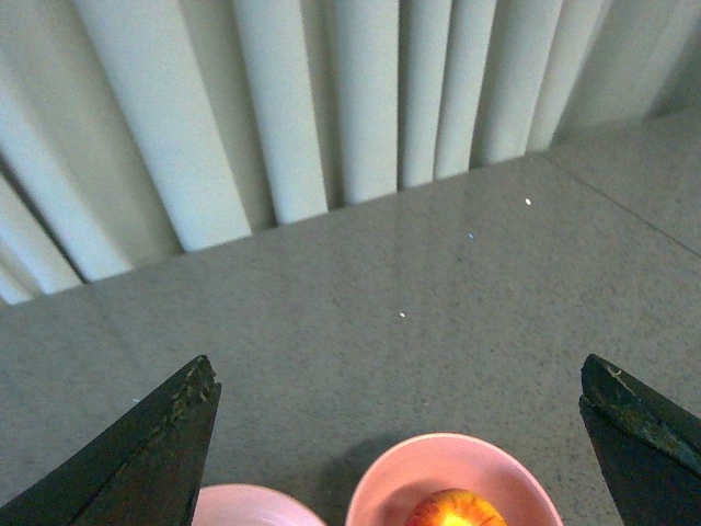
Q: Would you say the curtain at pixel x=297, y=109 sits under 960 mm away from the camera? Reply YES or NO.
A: YES.
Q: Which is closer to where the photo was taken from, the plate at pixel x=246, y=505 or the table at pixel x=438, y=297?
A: The plate sits closer.
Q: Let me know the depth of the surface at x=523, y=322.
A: Somewhere near 443 mm.
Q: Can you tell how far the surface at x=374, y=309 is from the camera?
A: It's roughly 465 mm from the lens.
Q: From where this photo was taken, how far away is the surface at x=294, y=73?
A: The camera is 441 mm from the surface at x=294, y=73.
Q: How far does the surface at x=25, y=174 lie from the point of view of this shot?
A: Close to 407 mm.
